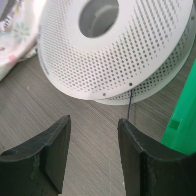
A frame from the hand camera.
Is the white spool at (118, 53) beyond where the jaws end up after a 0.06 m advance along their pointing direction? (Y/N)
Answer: Y
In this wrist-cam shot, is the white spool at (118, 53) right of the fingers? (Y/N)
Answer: Y
